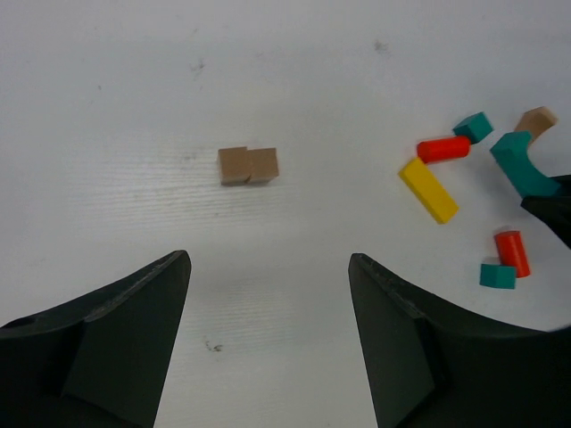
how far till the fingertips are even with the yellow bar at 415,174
19.1 centimetres
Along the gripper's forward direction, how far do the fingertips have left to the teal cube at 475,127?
23.1 centimetres
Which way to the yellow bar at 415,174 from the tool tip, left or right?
right
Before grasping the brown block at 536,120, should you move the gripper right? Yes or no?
yes
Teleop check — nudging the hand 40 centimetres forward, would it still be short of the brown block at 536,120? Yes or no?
no
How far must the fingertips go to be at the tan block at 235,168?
16.0 centimetres
